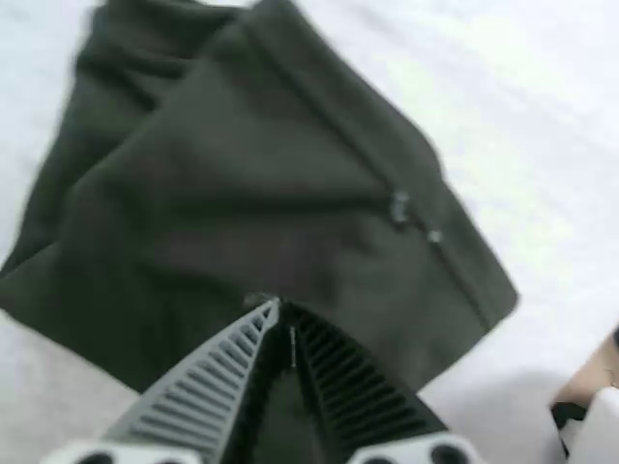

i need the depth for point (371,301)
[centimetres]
17.8 cm
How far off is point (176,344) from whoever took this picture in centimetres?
19.5 cm
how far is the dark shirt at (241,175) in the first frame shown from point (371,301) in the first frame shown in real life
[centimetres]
7.3 cm
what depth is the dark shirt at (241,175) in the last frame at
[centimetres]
17.0 cm
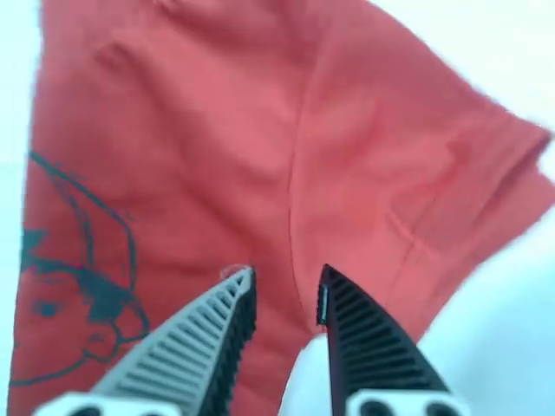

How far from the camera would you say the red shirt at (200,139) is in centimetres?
17.0 cm
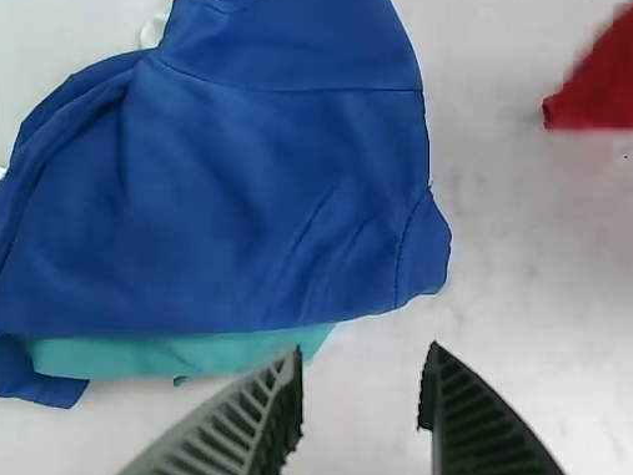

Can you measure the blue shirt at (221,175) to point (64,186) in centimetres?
7.3 cm
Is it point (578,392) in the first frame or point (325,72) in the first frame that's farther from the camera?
point (578,392) in the first frame
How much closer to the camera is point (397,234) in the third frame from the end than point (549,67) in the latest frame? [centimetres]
9.9 cm
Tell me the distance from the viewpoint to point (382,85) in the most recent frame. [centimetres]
26.4 cm
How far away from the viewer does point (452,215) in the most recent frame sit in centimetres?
28.5 cm
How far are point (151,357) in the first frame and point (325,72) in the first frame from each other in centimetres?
14.4 cm
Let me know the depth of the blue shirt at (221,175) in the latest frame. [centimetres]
26.4 cm
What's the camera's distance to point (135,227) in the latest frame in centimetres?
26.0 cm
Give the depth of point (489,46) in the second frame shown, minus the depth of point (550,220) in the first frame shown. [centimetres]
-2.8 cm
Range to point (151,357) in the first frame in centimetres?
19.8 cm
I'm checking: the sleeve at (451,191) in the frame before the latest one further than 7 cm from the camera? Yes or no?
yes
